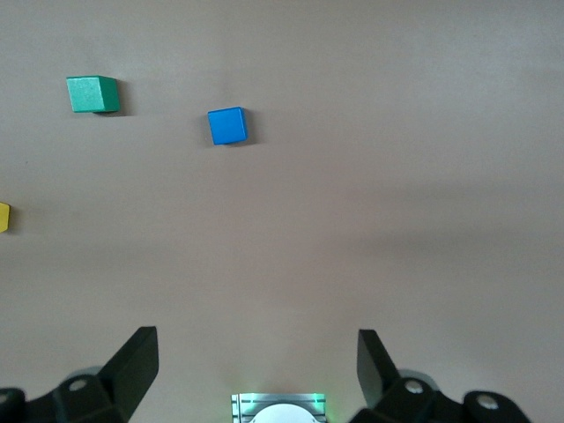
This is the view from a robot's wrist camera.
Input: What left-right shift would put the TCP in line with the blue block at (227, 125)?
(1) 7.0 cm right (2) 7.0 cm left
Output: (2) 7.0 cm left
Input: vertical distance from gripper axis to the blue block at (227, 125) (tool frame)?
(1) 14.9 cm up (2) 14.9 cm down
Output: (1) 14.9 cm up
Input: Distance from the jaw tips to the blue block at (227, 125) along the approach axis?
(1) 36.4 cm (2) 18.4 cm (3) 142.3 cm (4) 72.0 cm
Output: (1) 36.4 cm
